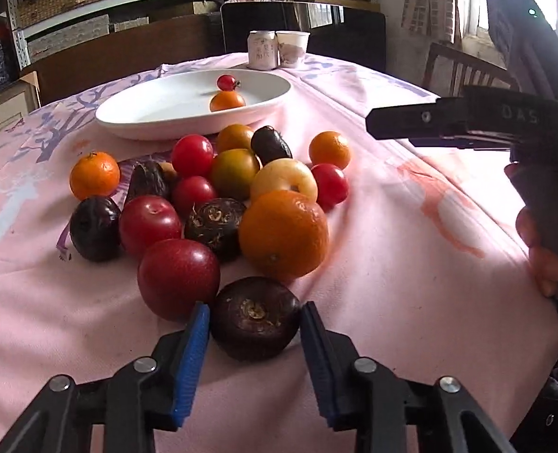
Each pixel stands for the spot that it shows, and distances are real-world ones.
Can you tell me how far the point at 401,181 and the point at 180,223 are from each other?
7.01 inches

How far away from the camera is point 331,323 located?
13.2 cm

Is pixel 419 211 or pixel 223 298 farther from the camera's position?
pixel 419 211

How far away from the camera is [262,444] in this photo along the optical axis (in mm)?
87

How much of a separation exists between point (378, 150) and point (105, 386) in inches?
11.29

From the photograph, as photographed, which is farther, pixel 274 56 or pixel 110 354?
pixel 274 56

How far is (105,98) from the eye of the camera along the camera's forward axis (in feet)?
1.562

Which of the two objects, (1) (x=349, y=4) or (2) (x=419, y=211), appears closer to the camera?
(2) (x=419, y=211)

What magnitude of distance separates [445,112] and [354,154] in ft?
0.513

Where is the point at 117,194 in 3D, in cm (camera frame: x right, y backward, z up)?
(-13.7, -22.0, 2.9)

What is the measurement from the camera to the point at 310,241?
0.133 metres

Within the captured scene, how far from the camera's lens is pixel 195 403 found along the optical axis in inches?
3.95

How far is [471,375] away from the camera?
10.2cm

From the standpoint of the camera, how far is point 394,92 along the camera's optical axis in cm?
44.0

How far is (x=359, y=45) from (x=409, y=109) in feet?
5.187

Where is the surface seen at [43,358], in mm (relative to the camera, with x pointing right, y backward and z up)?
(-125, -105, -70)

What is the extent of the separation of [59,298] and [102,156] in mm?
124

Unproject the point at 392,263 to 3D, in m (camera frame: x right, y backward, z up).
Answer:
(0.067, -0.161, -0.021)

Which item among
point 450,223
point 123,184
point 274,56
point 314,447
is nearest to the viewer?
point 314,447

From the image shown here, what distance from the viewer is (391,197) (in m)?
0.211

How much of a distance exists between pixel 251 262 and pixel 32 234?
0.648 ft

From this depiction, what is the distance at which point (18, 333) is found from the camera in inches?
4.43

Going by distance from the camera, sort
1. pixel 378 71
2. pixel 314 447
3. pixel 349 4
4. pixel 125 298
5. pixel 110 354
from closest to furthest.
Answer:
pixel 314 447, pixel 110 354, pixel 125 298, pixel 349 4, pixel 378 71
